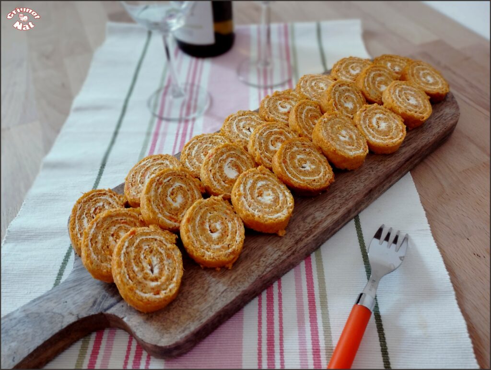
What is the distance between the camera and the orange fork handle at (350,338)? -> 35.9 cm
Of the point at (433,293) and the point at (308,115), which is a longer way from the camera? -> the point at (308,115)
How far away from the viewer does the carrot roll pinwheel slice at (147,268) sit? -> 37.0 cm
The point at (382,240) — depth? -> 41.8 cm
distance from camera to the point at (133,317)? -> 36.4 cm
